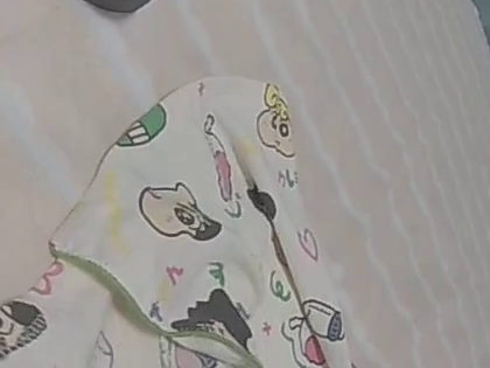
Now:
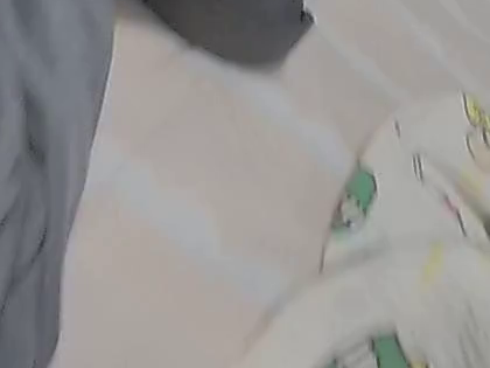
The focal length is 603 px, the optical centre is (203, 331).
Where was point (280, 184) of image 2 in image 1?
[91, 102]
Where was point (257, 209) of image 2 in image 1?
[67, 115]
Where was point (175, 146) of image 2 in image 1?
[23, 52]
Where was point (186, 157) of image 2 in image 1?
[28, 61]
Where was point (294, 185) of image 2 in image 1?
[102, 107]
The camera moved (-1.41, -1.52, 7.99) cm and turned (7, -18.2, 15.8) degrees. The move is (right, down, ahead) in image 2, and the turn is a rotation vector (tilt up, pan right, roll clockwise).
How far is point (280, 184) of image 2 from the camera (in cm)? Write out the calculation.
Same point in image 1: (91, 102)
Lens distortion: too large to triangulate
Estimated depth ~ 21.4 cm
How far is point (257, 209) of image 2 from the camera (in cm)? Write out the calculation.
Same point in image 1: (67, 115)
Lens distortion: too large to triangulate
Estimated depth ~ 20.4 cm
